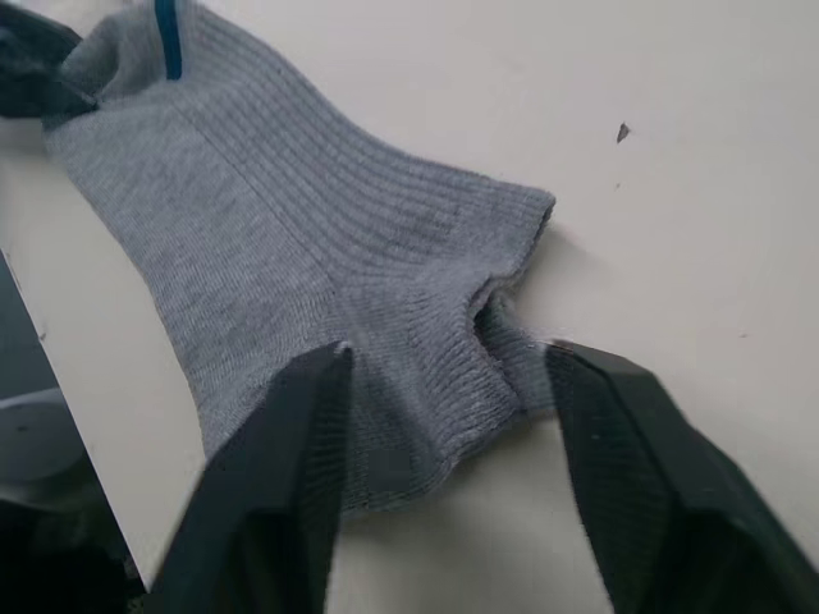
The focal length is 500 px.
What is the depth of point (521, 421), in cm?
10.5
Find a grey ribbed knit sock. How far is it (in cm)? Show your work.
Location: (283, 236)
Edges: (202, 431), (364, 132)
Size in the image = √((364 − 202)² + (431 − 132)²) = 340 px
Actual size ≈ 9.1 cm
Depth = focal length × actual size / size in the image = 500 × 9.1 / 340 = 13.4 cm
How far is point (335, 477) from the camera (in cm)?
7.6
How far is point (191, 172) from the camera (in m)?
0.154
